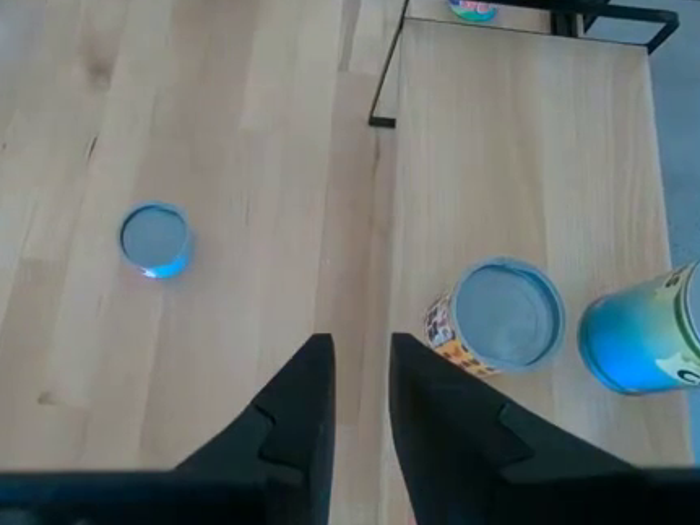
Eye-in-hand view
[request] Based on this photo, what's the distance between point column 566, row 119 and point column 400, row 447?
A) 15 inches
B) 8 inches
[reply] A) 15 inches
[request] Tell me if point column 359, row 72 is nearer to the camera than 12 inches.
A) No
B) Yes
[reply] A) No
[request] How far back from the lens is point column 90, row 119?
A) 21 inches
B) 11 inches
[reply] A) 21 inches
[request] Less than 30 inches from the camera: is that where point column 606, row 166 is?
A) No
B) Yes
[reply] B) Yes
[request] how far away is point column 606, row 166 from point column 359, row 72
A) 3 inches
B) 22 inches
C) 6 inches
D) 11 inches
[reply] D) 11 inches
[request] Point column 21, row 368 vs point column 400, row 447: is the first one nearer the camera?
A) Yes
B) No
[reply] B) No
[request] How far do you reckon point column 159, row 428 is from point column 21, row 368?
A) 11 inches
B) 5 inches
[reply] B) 5 inches
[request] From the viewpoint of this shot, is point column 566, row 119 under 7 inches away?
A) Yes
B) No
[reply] B) No
